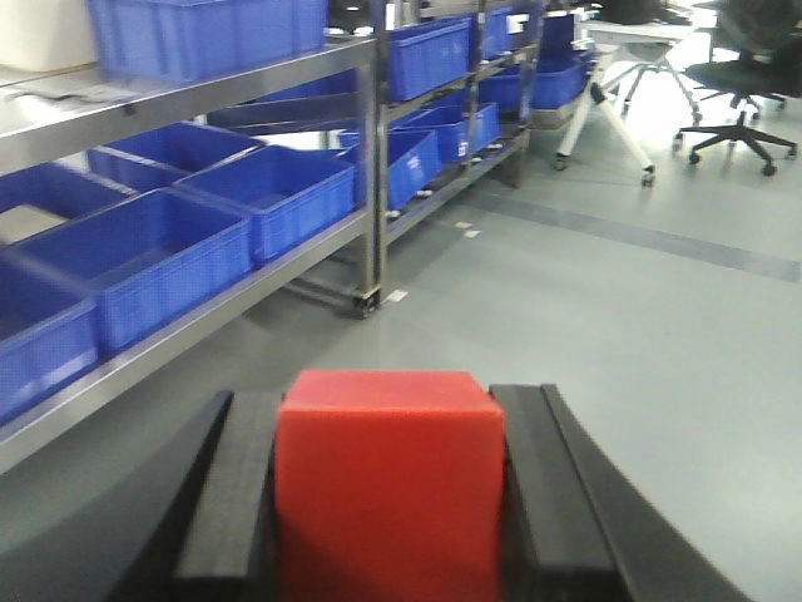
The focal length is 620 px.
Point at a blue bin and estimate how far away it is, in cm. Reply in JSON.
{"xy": [302, 195], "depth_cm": 161.7}
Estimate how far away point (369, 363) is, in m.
1.833
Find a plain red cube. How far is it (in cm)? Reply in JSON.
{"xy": [391, 457], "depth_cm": 8.9}
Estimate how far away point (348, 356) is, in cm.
186.5
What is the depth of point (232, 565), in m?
0.072
